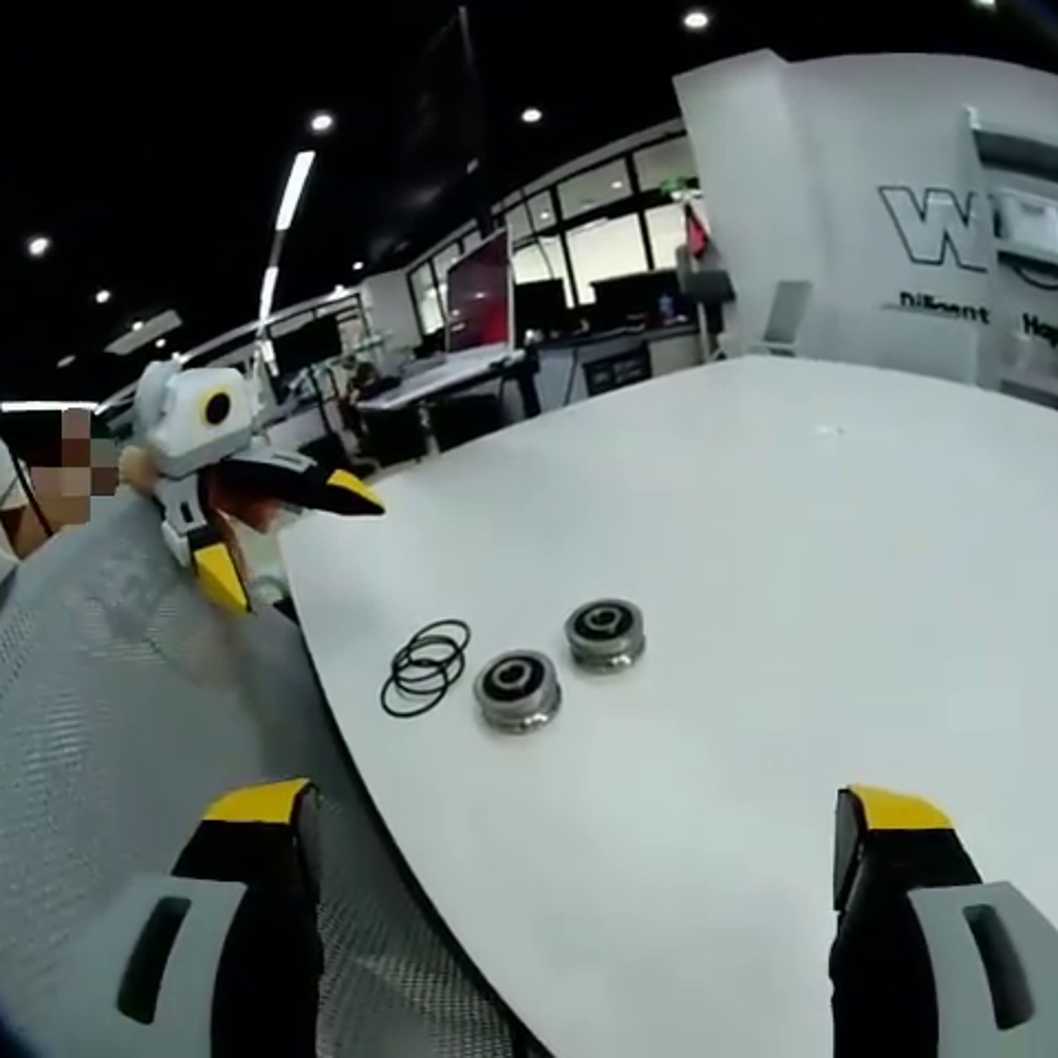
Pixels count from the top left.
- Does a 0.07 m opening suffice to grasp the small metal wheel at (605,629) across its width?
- yes
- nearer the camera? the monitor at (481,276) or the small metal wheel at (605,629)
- the small metal wheel
